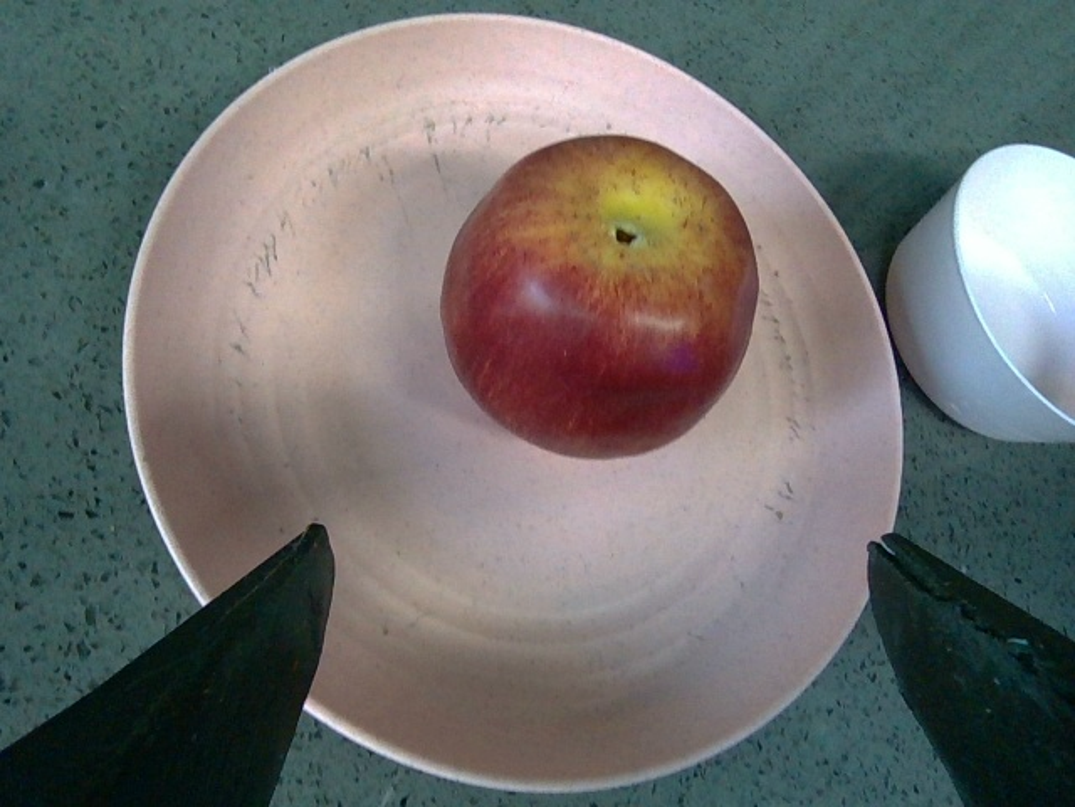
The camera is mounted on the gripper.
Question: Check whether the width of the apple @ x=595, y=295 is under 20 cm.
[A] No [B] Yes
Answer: [B]

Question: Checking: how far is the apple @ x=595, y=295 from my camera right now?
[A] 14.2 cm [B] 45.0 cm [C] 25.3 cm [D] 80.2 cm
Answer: [A]

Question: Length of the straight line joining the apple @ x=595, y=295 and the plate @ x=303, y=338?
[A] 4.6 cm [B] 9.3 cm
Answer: [B]

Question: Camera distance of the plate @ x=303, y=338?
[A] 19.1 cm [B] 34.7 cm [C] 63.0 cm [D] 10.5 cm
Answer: [A]

